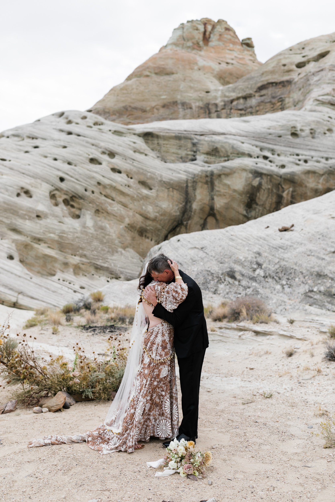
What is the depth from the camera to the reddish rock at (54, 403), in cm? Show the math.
Opposite edges: (43, 407), (61, 392)
Real size parallel to the image plane ≈ 30.5 cm
Size in pixels = sqrt((61 - 43)^2 + (407 - 392)^2) = 23 px
Focal length ≈ 400 px
Distance = focal length * real size / size in pixels = 400 * 30.5 / 23 = 530.4 cm
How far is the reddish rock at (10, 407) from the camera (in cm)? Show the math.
Opposite edges: (2, 412), (17, 400)
Real size parallel to the image plane ≈ 24.0 cm
Size in pixels = sqrt((17 - 2)^2 + (412 - 400)^2) = 19 px
Distance = focal length * real size / size in pixels = 400 * 24.0 / 19 = 505.3 cm
